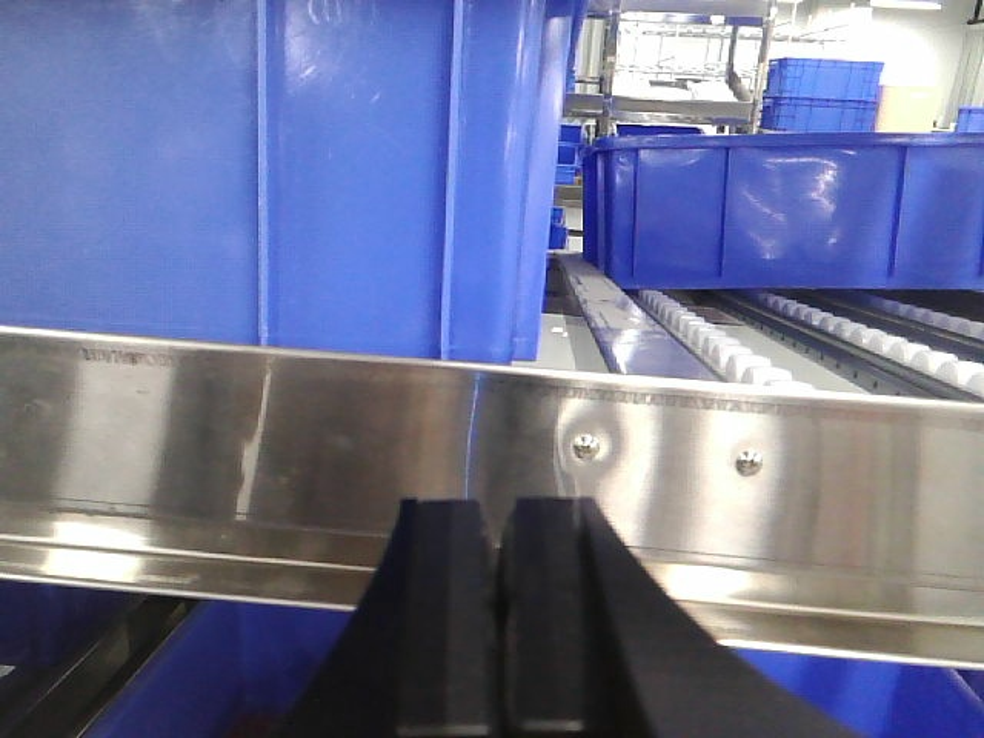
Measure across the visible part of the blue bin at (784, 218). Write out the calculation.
Actual size ≈ 17.3 cm
Edges: (784, 134), (784, 286)
Apparent size = 286 - 134 = 152 px
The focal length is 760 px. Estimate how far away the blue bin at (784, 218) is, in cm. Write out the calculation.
Depth = focal length * actual size / apparent size = 760 * 17.3 / 152 = 86.5 cm
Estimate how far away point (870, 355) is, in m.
0.61
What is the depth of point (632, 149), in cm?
86.1
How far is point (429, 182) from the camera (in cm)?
27.6
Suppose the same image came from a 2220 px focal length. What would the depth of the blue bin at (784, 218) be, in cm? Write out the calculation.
Depth = focal length * actual size / apparent size = 2220 * 17.3 / 152 = 252.7 cm
